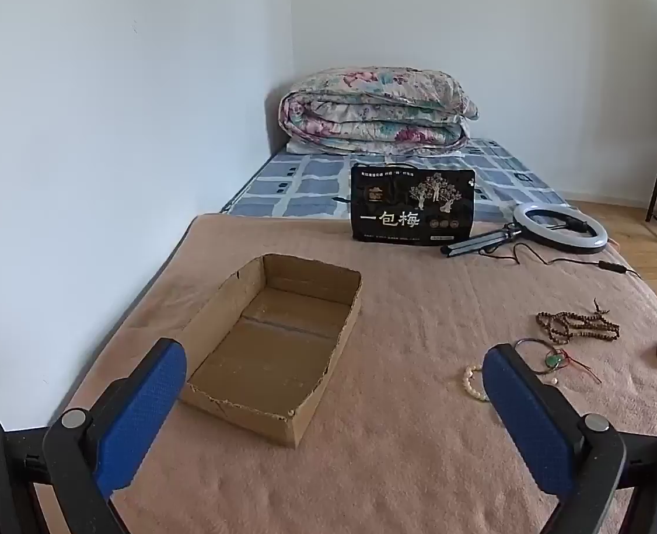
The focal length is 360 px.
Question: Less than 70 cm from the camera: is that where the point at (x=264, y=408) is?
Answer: Yes.

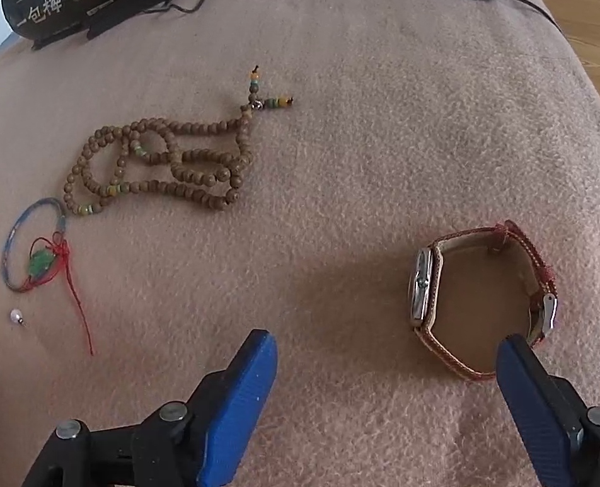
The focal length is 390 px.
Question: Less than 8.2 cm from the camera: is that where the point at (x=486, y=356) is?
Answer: No.

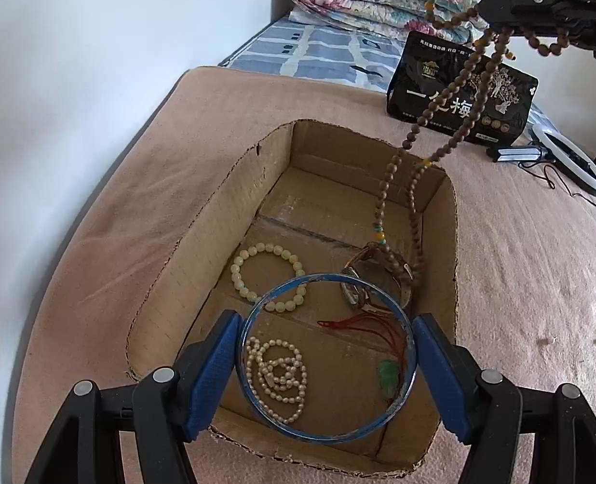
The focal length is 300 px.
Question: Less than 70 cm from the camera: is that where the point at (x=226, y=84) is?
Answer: Yes.

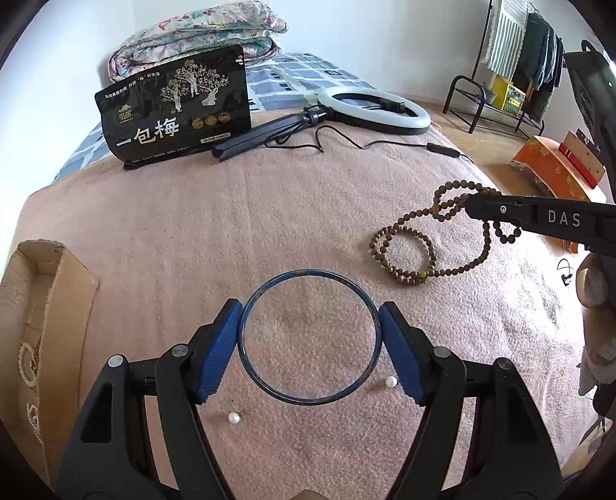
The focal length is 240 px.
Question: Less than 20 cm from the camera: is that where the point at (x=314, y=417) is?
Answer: Yes.

